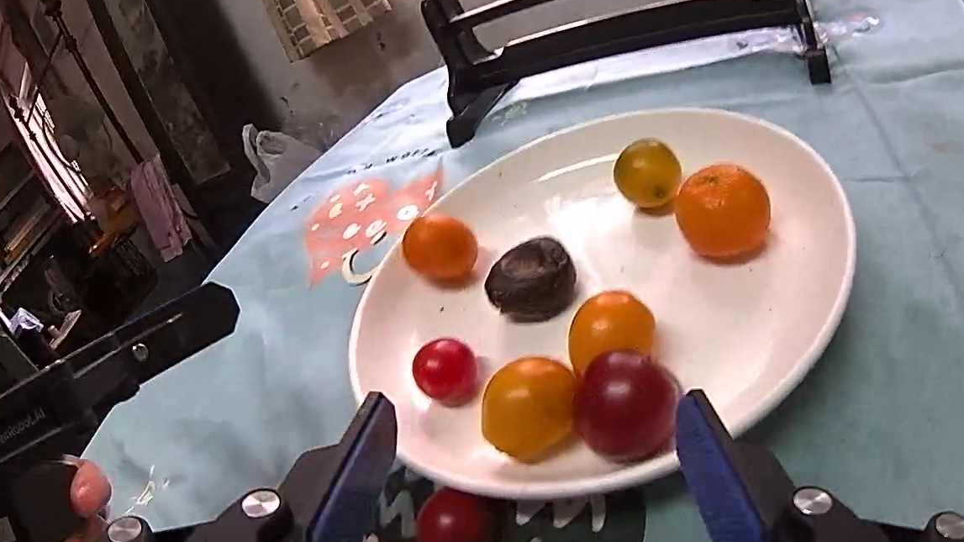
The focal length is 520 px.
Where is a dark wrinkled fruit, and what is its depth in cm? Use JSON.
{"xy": [533, 282], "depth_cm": 24.8}
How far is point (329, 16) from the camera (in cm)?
107.1
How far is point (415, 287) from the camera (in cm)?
30.5
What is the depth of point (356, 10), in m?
1.087
